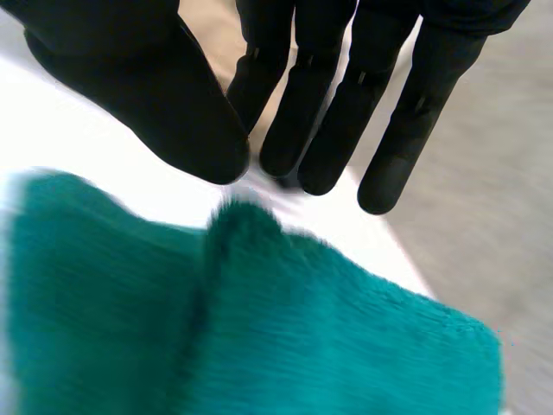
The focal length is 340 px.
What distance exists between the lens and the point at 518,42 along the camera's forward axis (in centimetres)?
69.4

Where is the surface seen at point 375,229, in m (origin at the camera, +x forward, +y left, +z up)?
(0.668, -0.200, -0.049)

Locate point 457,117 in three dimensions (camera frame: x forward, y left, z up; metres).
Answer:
(0.734, -0.400, 0.190)

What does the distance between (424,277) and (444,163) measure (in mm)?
246

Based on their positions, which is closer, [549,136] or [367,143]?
[549,136]

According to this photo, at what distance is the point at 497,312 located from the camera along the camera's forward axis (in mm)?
580

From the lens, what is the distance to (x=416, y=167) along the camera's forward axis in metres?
0.766

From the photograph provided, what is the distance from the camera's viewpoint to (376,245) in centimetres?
60.3

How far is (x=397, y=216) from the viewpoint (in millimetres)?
761

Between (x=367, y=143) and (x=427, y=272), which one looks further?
(x=367, y=143)

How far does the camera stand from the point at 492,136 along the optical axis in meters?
0.673

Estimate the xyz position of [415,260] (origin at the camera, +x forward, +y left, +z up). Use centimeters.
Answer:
(70.1, -29.3, -11.6)

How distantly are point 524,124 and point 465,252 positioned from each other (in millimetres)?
266

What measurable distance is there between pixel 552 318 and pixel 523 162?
273mm

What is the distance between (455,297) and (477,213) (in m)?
0.165

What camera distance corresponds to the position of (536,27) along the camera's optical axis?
68.0 cm

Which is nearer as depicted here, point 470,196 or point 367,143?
point 470,196

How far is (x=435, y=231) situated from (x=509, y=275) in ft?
0.491

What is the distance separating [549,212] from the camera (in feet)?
1.879

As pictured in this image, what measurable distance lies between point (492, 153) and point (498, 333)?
0.336 m

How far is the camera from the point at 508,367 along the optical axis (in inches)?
21.56
